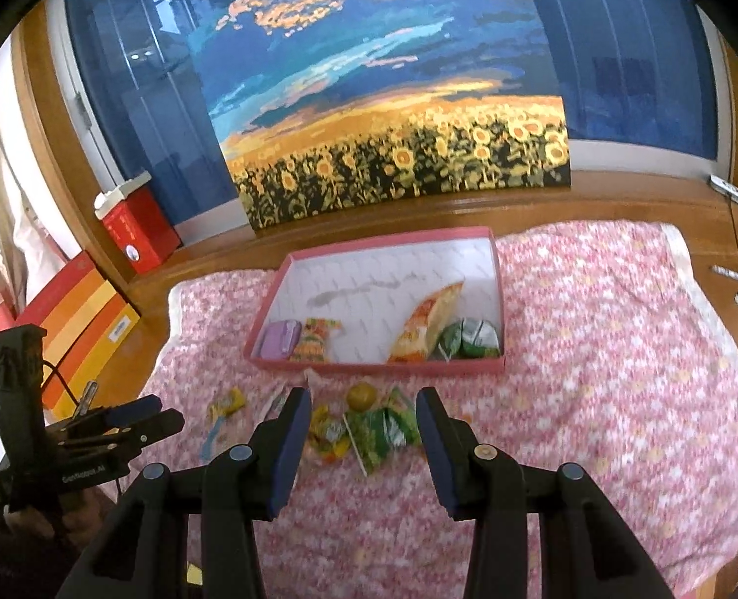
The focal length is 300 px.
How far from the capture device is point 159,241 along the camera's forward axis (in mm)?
580

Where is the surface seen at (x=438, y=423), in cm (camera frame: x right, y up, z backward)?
(2.2, -4.0, -9.0)

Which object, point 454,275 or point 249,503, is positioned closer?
point 249,503

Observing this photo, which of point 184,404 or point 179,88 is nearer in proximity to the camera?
point 184,404

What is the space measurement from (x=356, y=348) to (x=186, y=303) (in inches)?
13.22

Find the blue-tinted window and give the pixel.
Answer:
[138,105]

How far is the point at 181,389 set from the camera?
0.34m

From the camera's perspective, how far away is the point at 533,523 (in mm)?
141

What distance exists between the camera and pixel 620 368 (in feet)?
0.65

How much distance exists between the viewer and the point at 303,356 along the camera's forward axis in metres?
0.31

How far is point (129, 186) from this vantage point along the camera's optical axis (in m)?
0.48

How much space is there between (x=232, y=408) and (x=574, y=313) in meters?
0.38

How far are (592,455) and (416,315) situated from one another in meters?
0.21

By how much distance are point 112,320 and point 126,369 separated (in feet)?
0.52

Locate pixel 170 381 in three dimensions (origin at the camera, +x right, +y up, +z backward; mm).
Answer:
(-290, -115, -361)

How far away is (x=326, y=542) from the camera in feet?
0.56

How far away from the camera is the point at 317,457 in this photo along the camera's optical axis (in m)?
0.23

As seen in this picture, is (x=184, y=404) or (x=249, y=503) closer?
(x=249, y=503)
